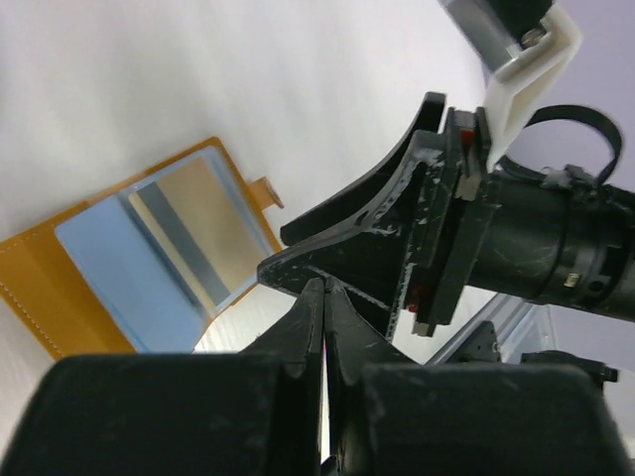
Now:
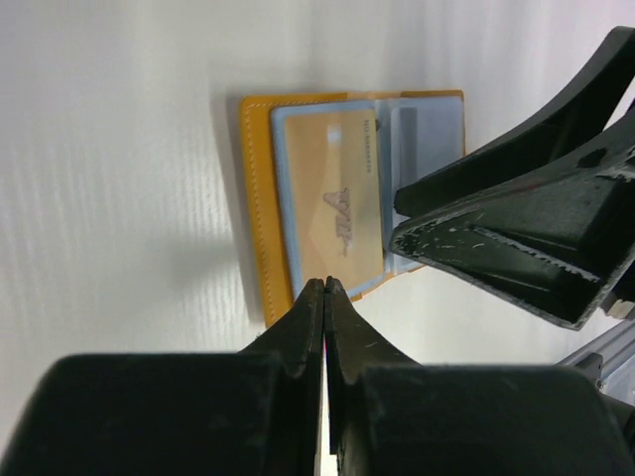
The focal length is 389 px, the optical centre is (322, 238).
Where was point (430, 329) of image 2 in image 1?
hidden
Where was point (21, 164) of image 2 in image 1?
out of view
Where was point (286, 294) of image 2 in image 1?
hidden
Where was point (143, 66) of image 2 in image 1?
out of view
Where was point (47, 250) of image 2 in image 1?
out of view
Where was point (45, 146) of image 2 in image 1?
out of view
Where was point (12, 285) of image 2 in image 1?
out of view
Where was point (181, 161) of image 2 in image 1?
out of view
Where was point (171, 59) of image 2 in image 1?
out of view
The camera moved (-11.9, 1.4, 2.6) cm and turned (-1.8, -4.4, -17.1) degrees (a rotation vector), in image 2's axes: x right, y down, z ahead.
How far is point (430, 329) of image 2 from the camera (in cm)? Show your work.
In image 1: hidden, so can't triangulate
Depth ~ 26.6 cm
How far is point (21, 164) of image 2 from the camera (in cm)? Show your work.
In image 1: out of view, so can't triangulate
Depth ~ 12.1 cm
